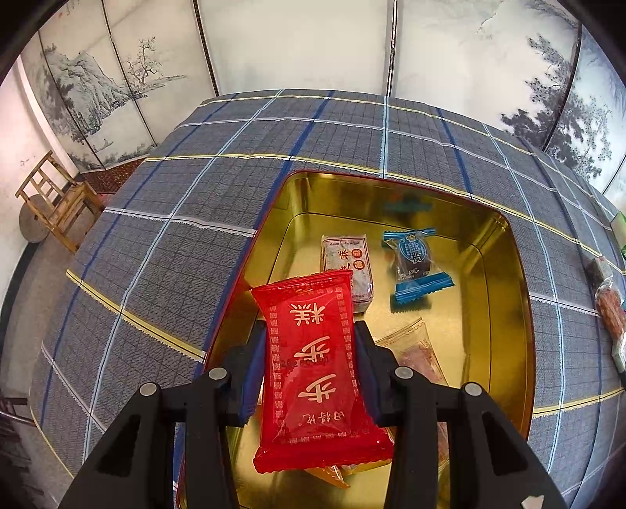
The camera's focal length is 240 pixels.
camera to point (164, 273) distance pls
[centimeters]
18.6 cm
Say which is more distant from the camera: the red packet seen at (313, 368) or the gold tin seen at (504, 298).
The gold tin
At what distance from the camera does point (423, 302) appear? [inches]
6.5 in
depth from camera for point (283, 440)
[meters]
0.085 m
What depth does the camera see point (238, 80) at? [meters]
0.515 m
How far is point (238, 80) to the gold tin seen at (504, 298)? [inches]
29.9 in
